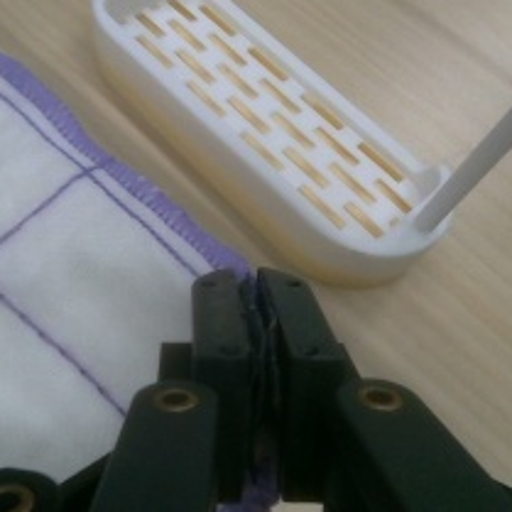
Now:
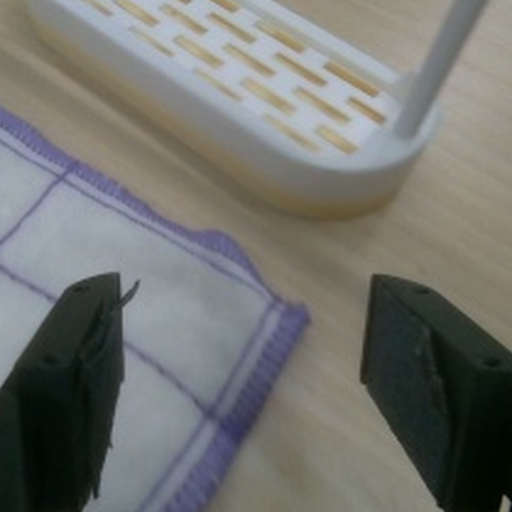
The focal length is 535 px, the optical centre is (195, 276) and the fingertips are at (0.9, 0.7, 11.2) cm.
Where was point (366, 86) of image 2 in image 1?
[392, 171]
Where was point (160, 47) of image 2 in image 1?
[214, 106]
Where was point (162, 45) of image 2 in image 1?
[216, 103]
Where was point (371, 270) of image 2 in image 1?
[375, 339]
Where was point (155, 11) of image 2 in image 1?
[213, 69]
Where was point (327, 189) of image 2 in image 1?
[347, 264]
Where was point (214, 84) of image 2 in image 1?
[259, 150]
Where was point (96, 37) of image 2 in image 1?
[156, 87]
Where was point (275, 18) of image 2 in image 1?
[319, 92]
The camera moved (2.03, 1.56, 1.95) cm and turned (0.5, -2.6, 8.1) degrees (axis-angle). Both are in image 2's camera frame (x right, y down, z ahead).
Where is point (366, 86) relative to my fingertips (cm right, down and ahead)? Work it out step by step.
Same point in image 1: (392, 171)
Lens distortion: small
Without the rotation = (392, 171) rotated by (-0.5, 2.6, -8.1) degrees = (403, 145)
Parallax in y = 145 − 86 = 59 px
Pixels from centre = 145 − 276 = -131 px
Depth = (focal length × move down − pixels from centre × move ahead) / parallax = (535 × 1.56 − (-131) × 1.95) / 59 = (834.6 − (-255.45)) / 59 = 1090.05 / 59 = 18.5 cm
Right of the camera = (x − centre x) × depth / focal length = (366 − 195) × 18.5 / 535 = 5.9 cm
Down from the camera = (y − centre y) × depth / focal length = (86 − 276) × 18.5 / 535 = -6.6 cm
Offset = (right, down, depth) − fingertips = (5.9, -6.6, 18.5) − (0.9, 0.7, 11.2) = (5.0, -7.3, 7.3) cm
Is that point where the fingertips would close? no
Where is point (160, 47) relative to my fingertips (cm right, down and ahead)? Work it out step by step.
Same point in image 1: (214, 106)
Lens distortion: small
Without the rotation = (214, 106) rotated by (-0.5, 2.6, -8.1) degrees = (214, 108)
Parallax in y = 108 − 47 = 61 px
Pixels from centre = 108 − 276 = -168 px
Depth = (focal length × move down − pixels from centre × move ahead) / parallax = (535 × 1.56 − (-168) × 1.95) / 61 = (834.6 − (-327.6)) / 61 = 1162.2 / 61 = 19.1 cm
Right of the camera = (x − centre x) × depth / focal length = (160 − 195) × 19.1 / 535 = -1.2 cm
Down from the camera = (y − centre y) × depth / focal length = (47 − 276) × 19.1 / 535 = -8.2 cm
Offset = (right, down, depth) − fingertips = (-1.2, -8.2, 19.1) − (0.9, 0.7, 11.2) = (-2.1, -8.9, 7.9) cm
Is that point where the fingertips would close? no
